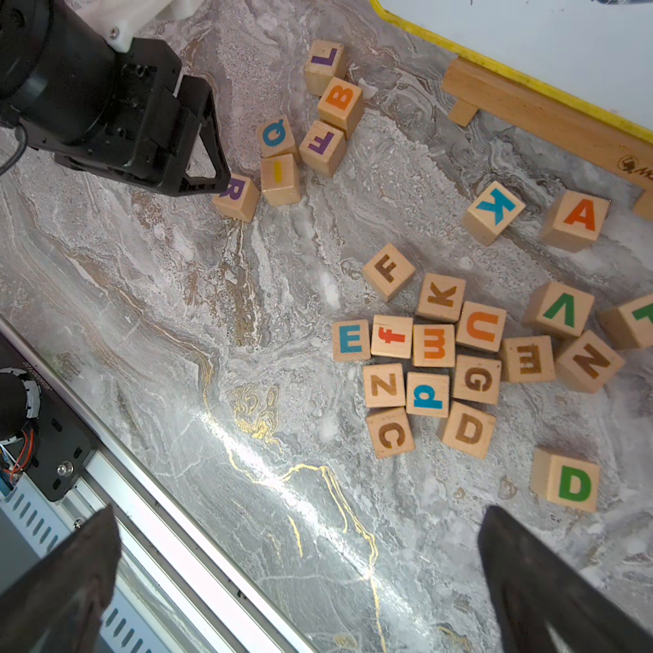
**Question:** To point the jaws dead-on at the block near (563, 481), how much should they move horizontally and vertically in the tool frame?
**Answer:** The alignment correction needed for the block near (563, 481) in gripper coordinates is 7.1 inches right and 4.4 inches down.

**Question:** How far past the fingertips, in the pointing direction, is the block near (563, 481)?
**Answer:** The block near (563, 481) lies ahead of the gripper tips, along the gripper axis, by 4.5 inches.

